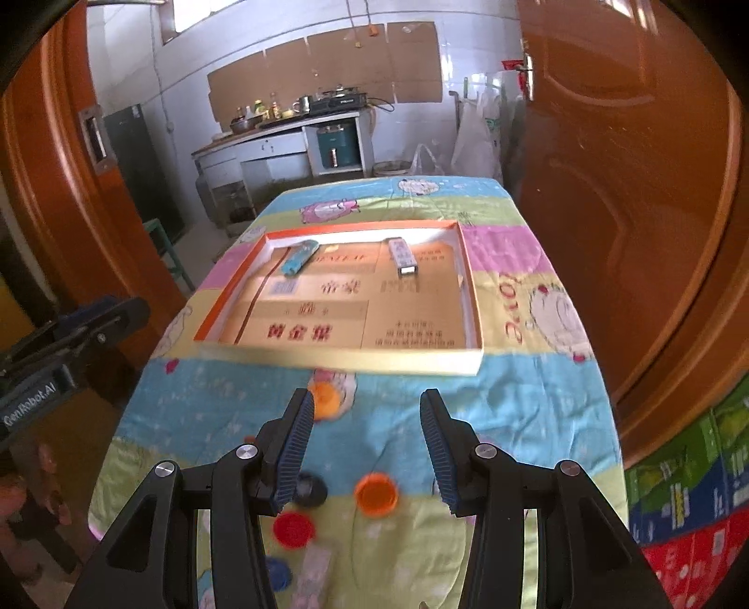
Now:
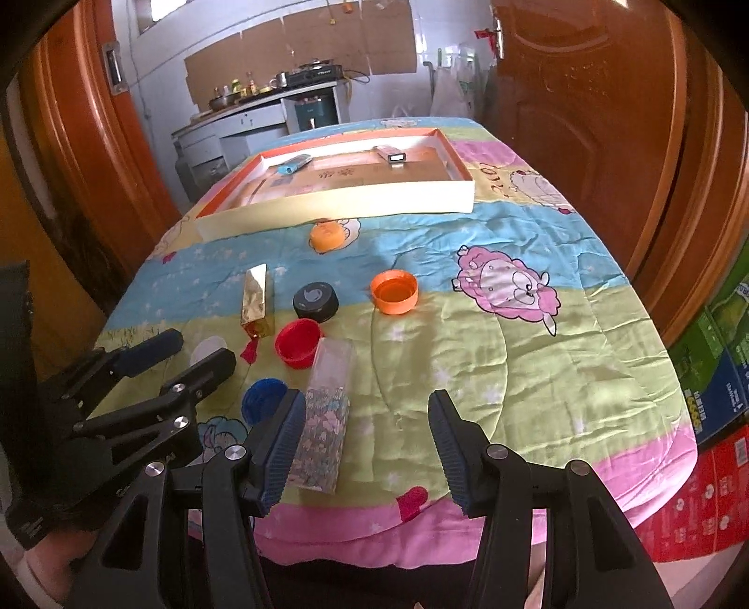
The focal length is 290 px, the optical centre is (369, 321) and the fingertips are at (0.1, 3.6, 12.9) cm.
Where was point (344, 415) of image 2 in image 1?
[323, 600]
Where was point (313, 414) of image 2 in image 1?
[302, 595]
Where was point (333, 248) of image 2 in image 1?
[327, 418]
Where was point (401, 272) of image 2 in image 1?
[385, 476]
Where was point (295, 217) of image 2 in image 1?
[292, 362]
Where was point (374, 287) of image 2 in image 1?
[358, 490]
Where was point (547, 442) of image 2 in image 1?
out of view
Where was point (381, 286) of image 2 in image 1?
[364, 490]
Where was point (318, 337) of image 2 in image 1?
[308, 528]
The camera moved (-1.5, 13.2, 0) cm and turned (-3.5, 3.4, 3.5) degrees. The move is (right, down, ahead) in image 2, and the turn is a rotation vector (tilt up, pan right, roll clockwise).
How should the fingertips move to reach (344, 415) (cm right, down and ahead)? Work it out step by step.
In image 1: (323, 600)
Lens distortion: too large to triangulate
Estimated depth: about 13.9 cm
Right of the camera: about -1.2 cm
Down from the camera: about 4.7 cm
Offset = (right, down, depth) - fingertips = (-1.2, 4.7, 13.9) - (0.1, 3.6, 12.9) = (-1.3, 1.1, 1.0) cm
Between the fingers? maybe
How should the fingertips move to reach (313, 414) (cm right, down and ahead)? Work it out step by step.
In image 1: (302, 595)
Lens distortion: too large to triangulate
Estimated depth: about 13.4 cm
Right of the camera: about -2.7 cm
Down from the camera: about 4.5 cm
Offset = (right, down, depth) - fingertips = (-2.7, 4.5, 13.4) - (0.1, 3.6, 12.9) = (-2.8, 0.9, 0.5) cm
Between the fingers? maybe
